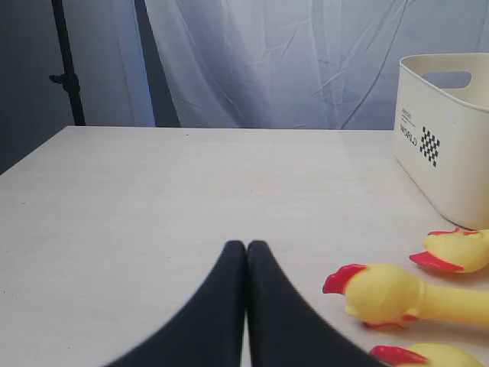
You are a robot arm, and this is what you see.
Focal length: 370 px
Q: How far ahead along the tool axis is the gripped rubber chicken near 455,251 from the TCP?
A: 7.8 in or so.
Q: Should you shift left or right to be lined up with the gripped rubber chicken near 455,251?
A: The gripped rubber chicken near 455,251? right.
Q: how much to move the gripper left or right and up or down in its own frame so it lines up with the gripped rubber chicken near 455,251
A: Move 7.6 in to the right and 4.9 in down.
